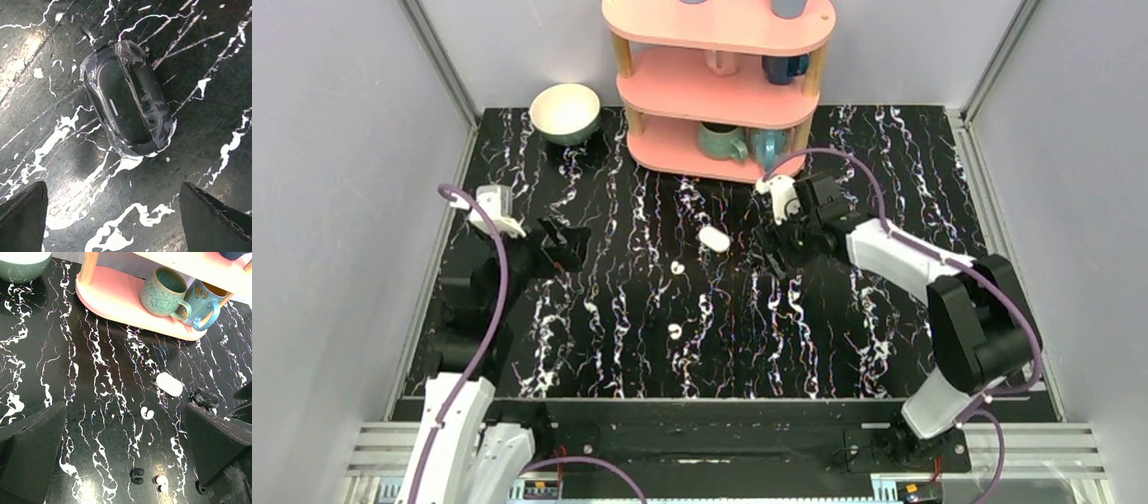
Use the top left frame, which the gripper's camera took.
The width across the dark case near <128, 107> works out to 3.8 cm.
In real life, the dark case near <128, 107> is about 6.6 cm long.
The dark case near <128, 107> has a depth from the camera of 16.7 cm.
